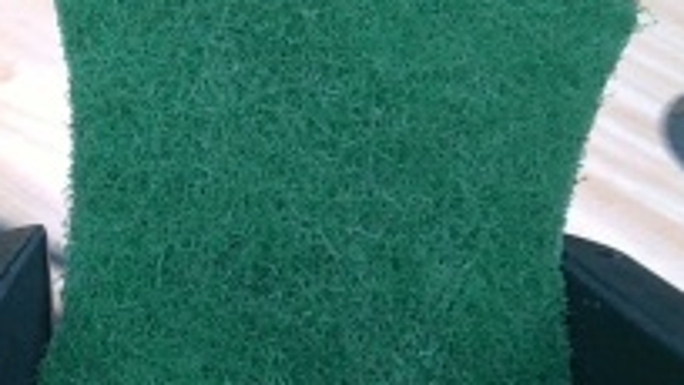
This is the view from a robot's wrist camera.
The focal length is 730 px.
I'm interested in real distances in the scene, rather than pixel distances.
how far away is point (x=524, y=236) from point (x=568, y=102)
15 mm

I'd like the distance from the camera to point (x=108, y=292).
74 mm

Tell me the distance from the viewpoint to point (x=283, y=118).
75 mm

Estimate, in the real 3D scene, the distance from point (x=434, y=289) to point (x=108, y=292).
34 mm

Depth to point (x=595, y=326), please.
81 mm

the depth at point (x=434, y=289)?
77 mm

